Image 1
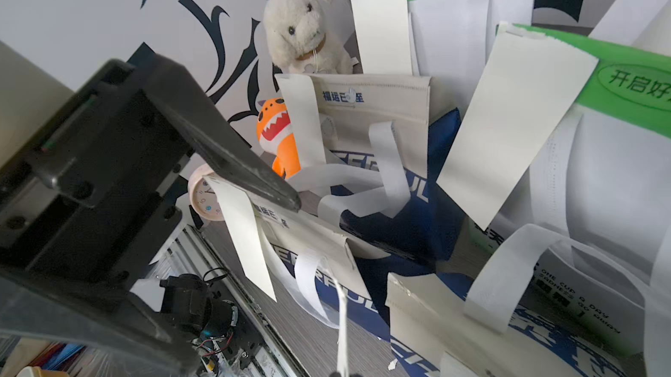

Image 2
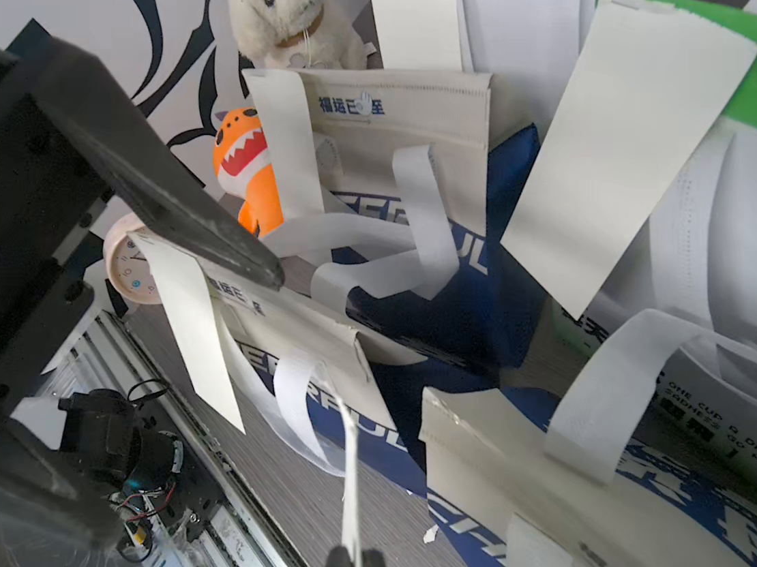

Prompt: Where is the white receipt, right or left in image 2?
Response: right

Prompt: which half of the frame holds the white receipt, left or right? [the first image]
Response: right

